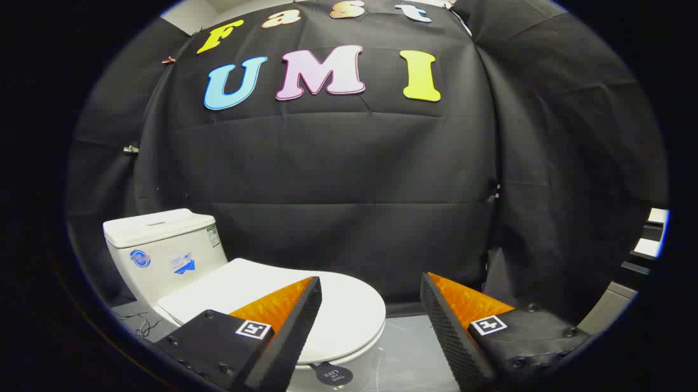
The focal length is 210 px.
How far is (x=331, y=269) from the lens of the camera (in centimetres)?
76.6

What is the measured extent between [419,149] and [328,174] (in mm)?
354

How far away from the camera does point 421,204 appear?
745 millimetres

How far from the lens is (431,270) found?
76.6 centimetres

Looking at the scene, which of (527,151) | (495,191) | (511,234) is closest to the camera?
(527,151)

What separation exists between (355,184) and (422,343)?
661mm

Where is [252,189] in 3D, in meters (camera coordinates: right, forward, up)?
(-0.374, 0.744, 0.029)

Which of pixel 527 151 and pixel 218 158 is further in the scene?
pixel 218 158

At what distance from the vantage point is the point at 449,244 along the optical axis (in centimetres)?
75.7

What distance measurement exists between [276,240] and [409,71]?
37.91 inches

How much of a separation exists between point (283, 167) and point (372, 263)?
0.535 m

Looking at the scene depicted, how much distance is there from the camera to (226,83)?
0.710 metres

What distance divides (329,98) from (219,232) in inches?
30.51

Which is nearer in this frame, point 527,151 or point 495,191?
point 527,151

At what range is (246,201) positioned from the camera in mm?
747

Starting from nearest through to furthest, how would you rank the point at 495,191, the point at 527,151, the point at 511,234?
the point at 527,151 → the point at 511,234 → the point at 495,191

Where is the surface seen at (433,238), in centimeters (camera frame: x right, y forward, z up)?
(33.1, 75.5, -19.5)

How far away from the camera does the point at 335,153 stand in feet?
2.413

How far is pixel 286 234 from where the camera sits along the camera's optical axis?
75.6 centimetres

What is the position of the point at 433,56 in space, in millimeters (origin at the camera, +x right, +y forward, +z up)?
(365, 687, 741)

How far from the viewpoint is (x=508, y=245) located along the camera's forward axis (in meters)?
0.660

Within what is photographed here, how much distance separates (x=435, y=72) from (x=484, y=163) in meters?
0.508
